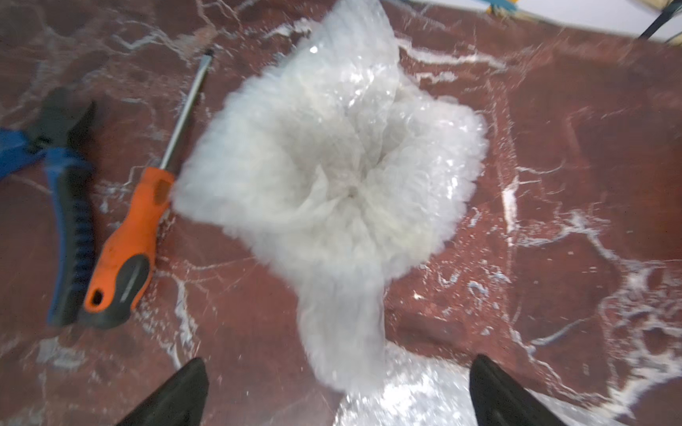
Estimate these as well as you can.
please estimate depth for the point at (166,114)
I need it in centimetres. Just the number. 20.4
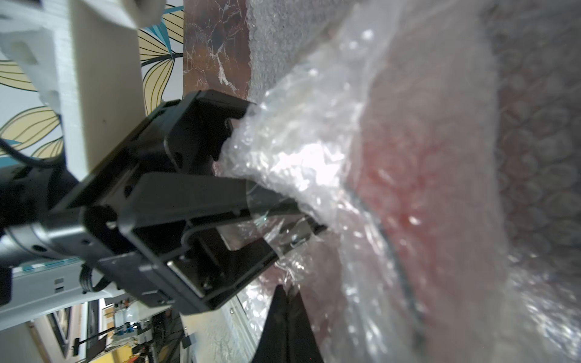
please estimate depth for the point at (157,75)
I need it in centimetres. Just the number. 51.1
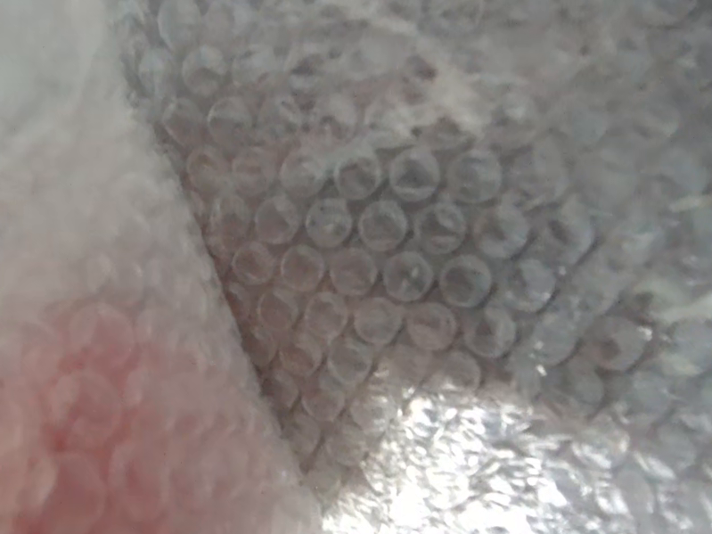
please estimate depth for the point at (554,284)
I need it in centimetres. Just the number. 12.9
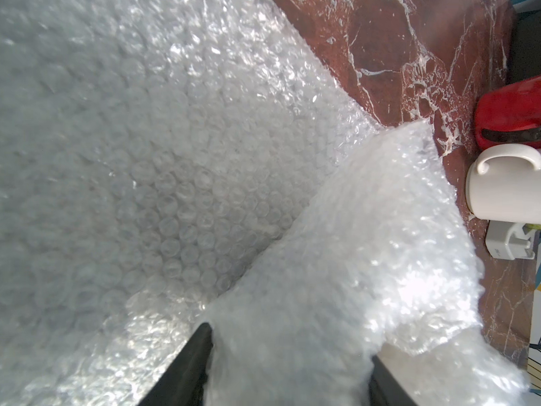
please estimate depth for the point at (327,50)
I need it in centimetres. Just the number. 17.7
